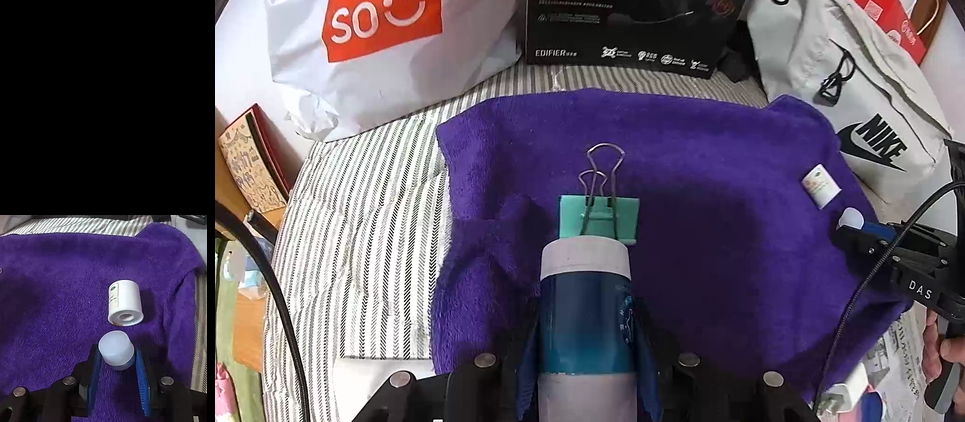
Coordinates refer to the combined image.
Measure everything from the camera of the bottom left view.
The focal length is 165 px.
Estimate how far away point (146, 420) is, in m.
0.106
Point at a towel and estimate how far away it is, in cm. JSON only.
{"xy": [51, 318], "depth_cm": 15.8}
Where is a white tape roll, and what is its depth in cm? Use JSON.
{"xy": [125, 302], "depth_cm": 13.0}
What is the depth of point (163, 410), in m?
0.061
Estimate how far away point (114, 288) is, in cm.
14.1
